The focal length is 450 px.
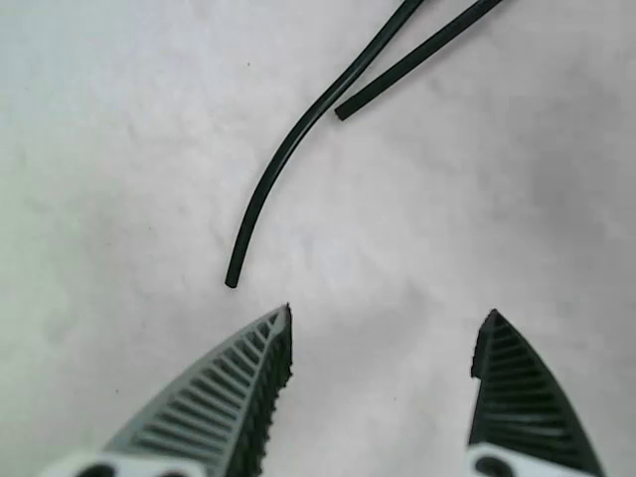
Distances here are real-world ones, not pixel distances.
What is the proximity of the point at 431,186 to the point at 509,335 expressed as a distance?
4.9 centimetres

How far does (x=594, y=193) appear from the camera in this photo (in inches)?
5.09

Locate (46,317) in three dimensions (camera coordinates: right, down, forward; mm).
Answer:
(-93, 30, 161)

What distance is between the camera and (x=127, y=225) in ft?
0.511

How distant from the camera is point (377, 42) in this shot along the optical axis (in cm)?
13.9

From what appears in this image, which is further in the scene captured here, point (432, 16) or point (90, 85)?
point (90, 85)

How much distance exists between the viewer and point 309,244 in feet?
0.472

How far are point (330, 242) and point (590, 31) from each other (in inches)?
3.82

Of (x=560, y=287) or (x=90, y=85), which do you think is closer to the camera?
(x=560, y=287)

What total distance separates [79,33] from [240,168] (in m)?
0.077

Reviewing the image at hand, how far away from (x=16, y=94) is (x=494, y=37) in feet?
0.540

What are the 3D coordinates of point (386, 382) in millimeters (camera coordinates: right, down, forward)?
(24, 46, 139)

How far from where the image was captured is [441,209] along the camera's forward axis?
0.137 meters

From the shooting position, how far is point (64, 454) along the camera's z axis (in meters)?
0.160

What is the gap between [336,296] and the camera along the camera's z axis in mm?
142

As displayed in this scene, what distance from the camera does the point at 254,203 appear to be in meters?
0.144

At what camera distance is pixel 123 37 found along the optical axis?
0.157 metres

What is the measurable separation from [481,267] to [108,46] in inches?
5.67

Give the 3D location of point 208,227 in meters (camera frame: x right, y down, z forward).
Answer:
(-0.033, -0.002, 0.150)
